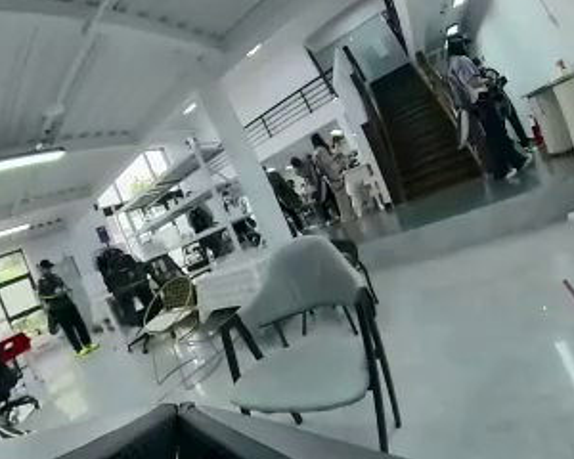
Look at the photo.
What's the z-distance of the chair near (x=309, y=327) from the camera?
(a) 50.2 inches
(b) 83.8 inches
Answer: (b) 83.8 inches
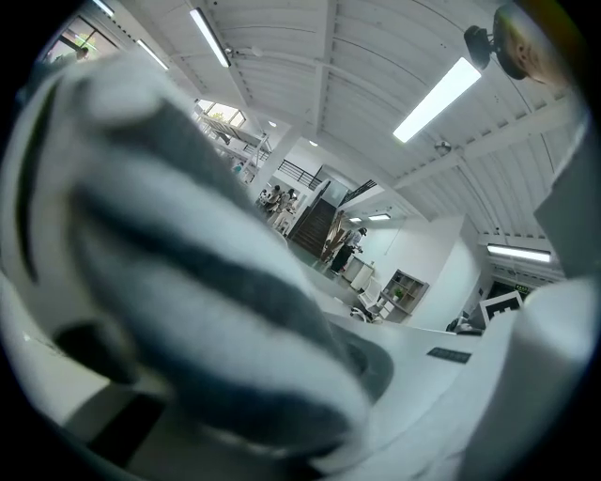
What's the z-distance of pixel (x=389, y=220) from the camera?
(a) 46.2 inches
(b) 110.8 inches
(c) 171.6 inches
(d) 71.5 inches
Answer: (c) 171.6 inches
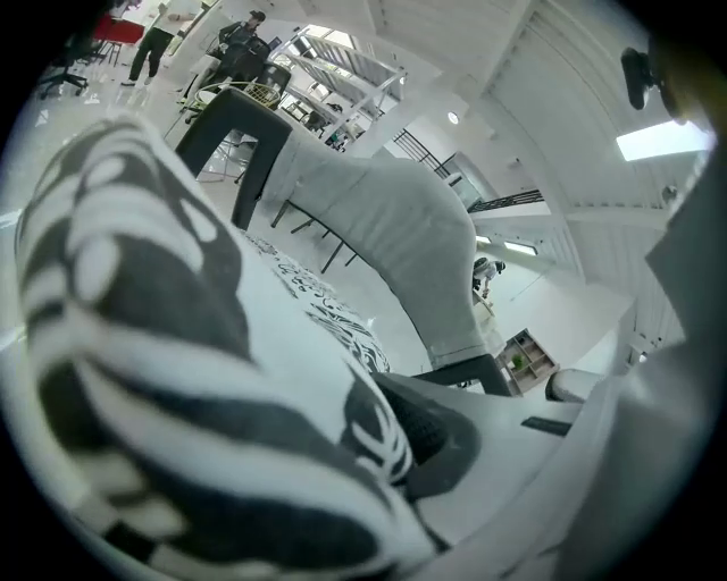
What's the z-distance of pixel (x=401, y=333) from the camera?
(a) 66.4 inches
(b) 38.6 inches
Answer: (a) 66.4 inches
